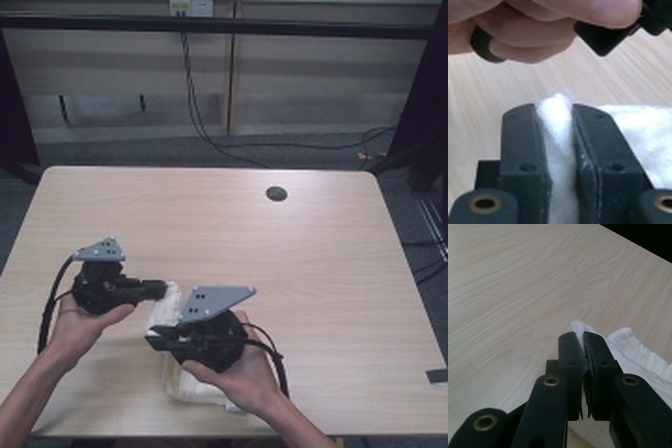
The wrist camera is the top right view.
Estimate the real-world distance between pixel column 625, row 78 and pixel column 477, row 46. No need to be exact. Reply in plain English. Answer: Roughly 151 mm in a straight line.
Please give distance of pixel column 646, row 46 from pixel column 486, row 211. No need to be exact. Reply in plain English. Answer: I'd say 300 mm.
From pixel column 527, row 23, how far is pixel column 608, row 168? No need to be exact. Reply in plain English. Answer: ~119 mm
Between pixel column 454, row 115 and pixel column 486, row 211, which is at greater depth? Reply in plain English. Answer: My answer is pixel column 454, row 115.
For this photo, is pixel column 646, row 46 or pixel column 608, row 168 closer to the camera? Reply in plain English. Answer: Pixel column 608, row 168, it seems.
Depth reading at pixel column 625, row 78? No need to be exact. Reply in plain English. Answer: 322 mm or so.
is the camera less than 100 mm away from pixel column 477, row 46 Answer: no
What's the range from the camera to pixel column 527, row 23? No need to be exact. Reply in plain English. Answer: Around 184 mm.
